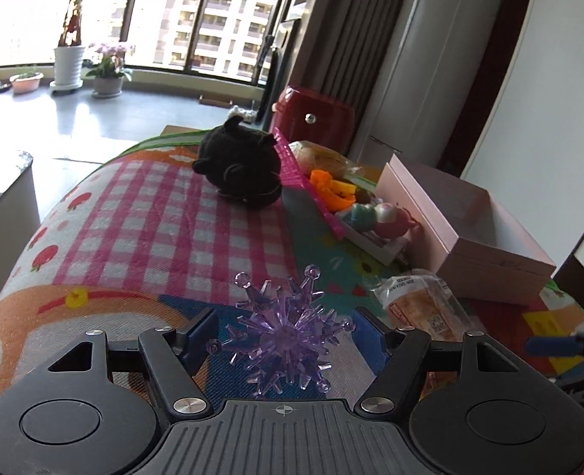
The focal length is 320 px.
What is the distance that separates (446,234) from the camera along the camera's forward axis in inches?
10.80

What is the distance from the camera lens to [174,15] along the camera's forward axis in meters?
2.203

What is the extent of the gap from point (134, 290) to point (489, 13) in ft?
4.228

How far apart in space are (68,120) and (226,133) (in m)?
2.052

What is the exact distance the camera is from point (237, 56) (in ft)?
8.439

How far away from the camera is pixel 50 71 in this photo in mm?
2038

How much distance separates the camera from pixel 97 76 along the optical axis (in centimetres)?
201.3

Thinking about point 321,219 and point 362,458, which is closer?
point 362,458

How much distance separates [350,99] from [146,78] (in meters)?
2.188

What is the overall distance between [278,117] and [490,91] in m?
0.774

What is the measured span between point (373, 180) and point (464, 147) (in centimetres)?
77.9

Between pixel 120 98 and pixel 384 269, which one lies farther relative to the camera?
pixel 120 98

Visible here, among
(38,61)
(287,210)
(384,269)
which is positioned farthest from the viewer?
(38,61)

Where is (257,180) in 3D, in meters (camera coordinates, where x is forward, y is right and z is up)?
(0.293, -0.032, 0.053)

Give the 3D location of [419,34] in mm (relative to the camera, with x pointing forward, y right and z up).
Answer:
(844, 430, 675)

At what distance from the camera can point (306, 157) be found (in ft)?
1.320

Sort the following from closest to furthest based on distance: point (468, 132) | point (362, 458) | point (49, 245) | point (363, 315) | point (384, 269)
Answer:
point (362, 458), point (363, 315), point (49, 245), point (384, 269), point (468, 132)

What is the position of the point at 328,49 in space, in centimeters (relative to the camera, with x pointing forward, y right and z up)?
(105.5, 14.3, 71.1)

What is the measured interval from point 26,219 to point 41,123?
5.494ft

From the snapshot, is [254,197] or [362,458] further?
[254,197]

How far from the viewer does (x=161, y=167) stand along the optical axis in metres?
0.331

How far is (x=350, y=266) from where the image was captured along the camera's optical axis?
294 mm

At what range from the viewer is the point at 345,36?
3.338 feet
